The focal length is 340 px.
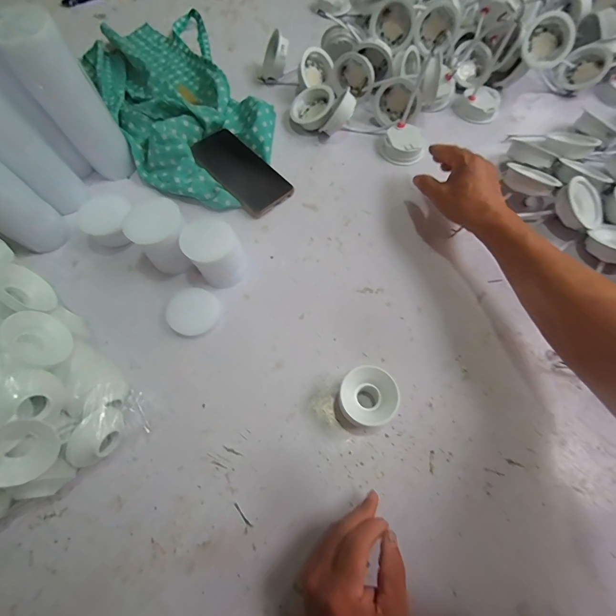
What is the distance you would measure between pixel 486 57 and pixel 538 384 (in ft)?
1.81

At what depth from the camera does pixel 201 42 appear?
2.053 ft

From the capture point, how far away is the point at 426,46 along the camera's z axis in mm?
566

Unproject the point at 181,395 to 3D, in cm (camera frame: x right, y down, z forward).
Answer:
(-14.1, 9.8, 37.5)

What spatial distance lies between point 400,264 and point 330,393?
0.20 m

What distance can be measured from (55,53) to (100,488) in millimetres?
451

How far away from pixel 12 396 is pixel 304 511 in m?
0.28

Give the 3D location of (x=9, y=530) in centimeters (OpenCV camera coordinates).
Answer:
(-28.2, 21.0, 31.7)

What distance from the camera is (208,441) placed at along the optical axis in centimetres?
35.6

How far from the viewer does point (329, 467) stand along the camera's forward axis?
34.6 cm

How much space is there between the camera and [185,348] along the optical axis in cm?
39.8

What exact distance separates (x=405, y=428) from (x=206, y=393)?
0.22m

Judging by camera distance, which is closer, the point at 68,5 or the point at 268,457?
the point at 268,457

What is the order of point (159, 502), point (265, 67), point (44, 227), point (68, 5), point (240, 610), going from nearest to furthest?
point (240, 610) < point (159, 502) < point (44, 227) < point (265, 67) < point (68, 5)

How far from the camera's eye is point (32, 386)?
29.1cm

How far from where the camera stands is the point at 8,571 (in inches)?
12.01

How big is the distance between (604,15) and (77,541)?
1.02m

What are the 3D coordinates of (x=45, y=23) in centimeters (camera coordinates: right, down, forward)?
(-26.1, -28.3, 33.4)

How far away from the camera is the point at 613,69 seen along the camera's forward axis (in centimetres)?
58.7

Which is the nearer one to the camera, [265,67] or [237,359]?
[237,359]

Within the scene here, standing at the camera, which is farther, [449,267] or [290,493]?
[449,267]

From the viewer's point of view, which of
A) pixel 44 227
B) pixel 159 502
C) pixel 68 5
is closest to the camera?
pixel 159 502

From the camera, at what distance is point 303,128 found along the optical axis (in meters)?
0.54
